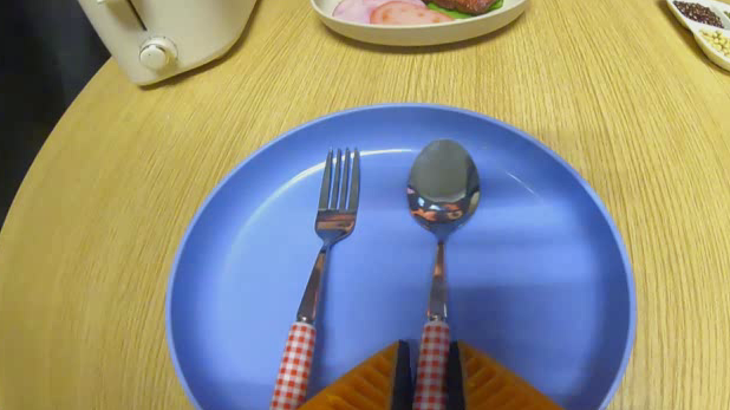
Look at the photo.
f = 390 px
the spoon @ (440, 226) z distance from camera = 18.0 cm
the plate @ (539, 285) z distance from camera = 15.7 cm
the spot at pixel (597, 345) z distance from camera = 13.0 cm
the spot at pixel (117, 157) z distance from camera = 28.0 cm
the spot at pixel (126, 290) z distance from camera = 21.5 cm
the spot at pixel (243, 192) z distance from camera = 19.9 cm
